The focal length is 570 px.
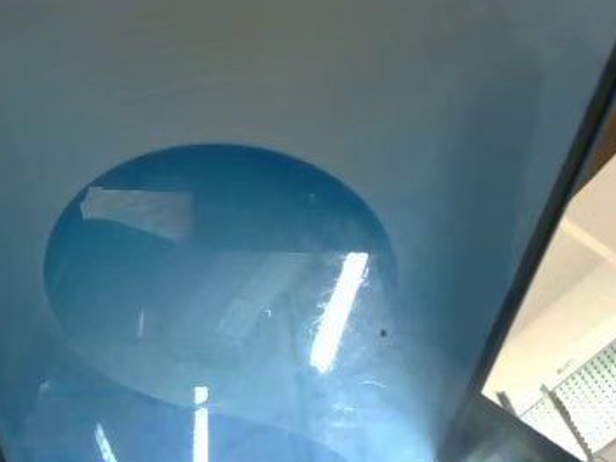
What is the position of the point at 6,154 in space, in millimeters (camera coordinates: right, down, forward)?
(-35, -9, 61)

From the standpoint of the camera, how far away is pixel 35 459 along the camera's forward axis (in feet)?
0.285

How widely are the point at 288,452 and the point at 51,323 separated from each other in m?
0.044

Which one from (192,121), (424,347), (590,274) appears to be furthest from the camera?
(590,274)

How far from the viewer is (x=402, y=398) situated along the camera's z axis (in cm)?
8.8

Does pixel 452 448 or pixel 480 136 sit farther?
pixel 452 448

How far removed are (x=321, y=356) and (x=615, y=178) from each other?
287.2cm

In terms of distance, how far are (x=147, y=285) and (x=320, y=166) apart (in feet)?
0.091

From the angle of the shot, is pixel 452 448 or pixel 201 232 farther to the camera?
pixel 452 448

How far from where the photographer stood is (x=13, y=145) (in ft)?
0.200

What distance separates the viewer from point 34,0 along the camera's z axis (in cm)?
5.3

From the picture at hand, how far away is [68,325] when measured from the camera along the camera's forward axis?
0.246 ft

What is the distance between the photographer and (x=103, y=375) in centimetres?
8.1

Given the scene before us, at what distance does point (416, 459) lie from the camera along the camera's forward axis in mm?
96

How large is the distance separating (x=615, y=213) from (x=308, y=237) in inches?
116.47

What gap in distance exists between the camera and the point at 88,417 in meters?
0.085

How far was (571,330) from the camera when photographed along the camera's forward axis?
2.922 meters

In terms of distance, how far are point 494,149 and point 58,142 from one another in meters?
0.049

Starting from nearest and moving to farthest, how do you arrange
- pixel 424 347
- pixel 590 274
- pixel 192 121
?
pixel 192 121 < pixel 424 347 < pixel 590 274

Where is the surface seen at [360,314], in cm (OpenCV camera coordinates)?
(0.7, 1.1, 7.9)

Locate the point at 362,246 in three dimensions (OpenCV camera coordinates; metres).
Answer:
(0.006, 0.002, 0.072)

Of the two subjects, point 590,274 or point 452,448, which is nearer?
point 452,448

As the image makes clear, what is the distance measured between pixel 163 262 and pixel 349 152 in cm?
2.7
